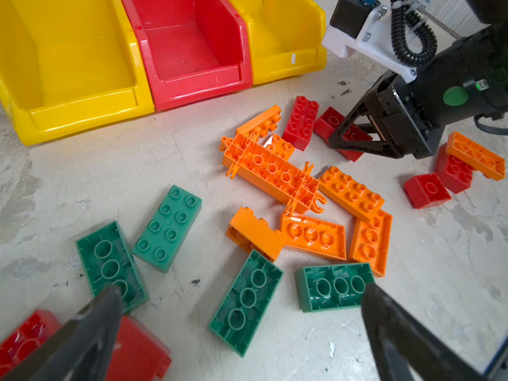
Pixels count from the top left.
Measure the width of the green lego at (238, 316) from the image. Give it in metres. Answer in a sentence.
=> The green lego at (238, 316) measures 0.033 metres across.
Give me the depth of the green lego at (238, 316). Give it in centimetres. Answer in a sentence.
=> The camera sees the green lego at (238, 316) at a depth of 19.1 centimetres.
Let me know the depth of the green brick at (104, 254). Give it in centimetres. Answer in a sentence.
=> The distance from the camera to the green brick at (104, 254) is 20.0 centimetres.
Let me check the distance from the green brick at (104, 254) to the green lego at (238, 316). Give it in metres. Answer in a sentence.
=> The vector from the green brick at (104, 254) to the green lego at (238, 316) has a length of 0.117 metres.
